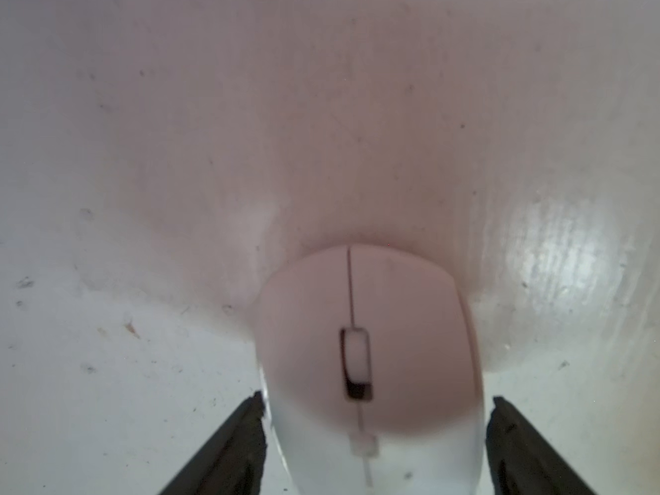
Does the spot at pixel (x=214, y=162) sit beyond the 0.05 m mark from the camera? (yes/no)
Yes.

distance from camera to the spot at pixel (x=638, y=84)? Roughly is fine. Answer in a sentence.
The spot at pixel (x=638, y=84) appears at a camera distance of 0.05 m.

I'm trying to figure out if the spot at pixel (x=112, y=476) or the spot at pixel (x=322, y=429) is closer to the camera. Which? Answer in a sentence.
Of the spot at pixel (x=322, y=429) and the spot at pixel (x=112, y=476), the one nearer the lens is the spot at pixel (x=322, y=429).

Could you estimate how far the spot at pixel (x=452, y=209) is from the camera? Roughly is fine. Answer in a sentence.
Looking through the camera, the spot at pixel (x=452, y=209) is about 0.08 m away.

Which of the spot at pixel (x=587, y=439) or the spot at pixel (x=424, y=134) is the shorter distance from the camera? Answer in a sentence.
Of the spot at pixel (x=587, y=439) and the spot at pixel (x=424, y=134), the camera is closer to the spot at pixel (x=424, y=134).

